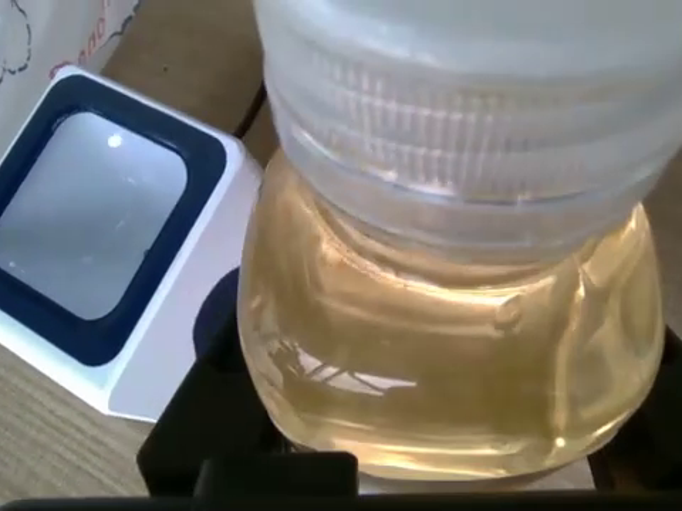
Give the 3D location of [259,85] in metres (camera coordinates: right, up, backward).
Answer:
(-0.046, 0.097, -0.270)

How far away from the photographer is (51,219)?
18.7 centimetres

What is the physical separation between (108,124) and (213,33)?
131 millimetres

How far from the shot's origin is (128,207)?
182 millimetres

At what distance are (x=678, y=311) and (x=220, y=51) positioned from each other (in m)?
0.280

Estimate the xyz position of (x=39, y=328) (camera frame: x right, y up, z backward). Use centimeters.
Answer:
(-10.4, -2.5, -16.9)

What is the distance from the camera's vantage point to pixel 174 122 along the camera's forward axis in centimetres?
18.2

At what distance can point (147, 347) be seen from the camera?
16.8 cm

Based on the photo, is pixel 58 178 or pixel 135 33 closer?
pixel 58 178

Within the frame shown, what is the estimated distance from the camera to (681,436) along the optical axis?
65 millimetres

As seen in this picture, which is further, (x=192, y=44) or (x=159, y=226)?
(x=192, y=44)

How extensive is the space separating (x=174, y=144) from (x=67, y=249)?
5.6cm

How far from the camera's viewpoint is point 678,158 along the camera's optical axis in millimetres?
217

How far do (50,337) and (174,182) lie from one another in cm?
6.8

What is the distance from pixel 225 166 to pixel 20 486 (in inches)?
6.68

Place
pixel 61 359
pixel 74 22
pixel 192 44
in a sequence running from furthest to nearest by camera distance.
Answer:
pixel 192 44
pixel 74 22
pixel 61 359

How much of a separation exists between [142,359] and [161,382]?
0.055ft

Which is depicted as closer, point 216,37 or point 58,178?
point 58,178

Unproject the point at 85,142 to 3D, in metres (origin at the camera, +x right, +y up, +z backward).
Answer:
(-0.100, 0.045, -0.192)

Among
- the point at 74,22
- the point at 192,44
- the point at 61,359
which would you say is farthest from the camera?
the point at 192,44

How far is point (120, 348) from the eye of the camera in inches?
6.50

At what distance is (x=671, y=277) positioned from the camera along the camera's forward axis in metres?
0.199

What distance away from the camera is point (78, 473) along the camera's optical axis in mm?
212
